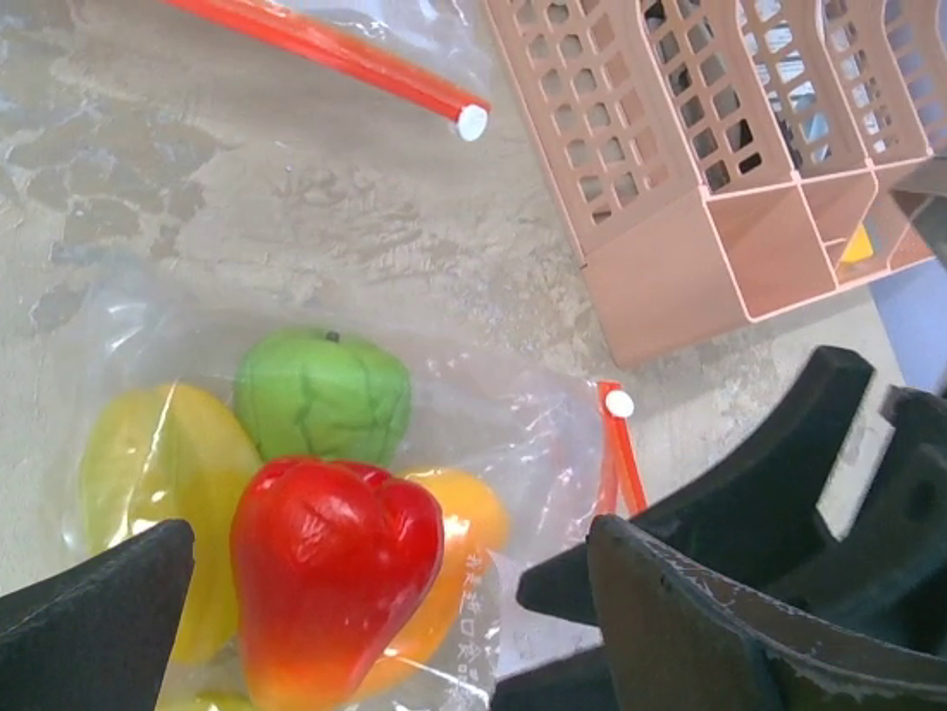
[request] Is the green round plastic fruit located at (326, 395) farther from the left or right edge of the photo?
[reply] right
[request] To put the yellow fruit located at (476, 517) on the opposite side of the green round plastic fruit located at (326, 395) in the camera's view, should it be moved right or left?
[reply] left
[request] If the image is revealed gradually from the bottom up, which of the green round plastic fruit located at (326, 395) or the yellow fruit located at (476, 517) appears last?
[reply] the green round plastic fruit
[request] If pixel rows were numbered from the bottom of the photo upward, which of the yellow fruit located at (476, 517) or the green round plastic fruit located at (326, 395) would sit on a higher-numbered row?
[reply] the green round plastic fruit
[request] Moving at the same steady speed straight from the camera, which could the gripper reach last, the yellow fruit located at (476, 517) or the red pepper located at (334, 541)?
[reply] the yellow fruit
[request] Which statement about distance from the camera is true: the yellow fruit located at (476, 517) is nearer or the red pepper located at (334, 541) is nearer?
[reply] the red pepper is nearer
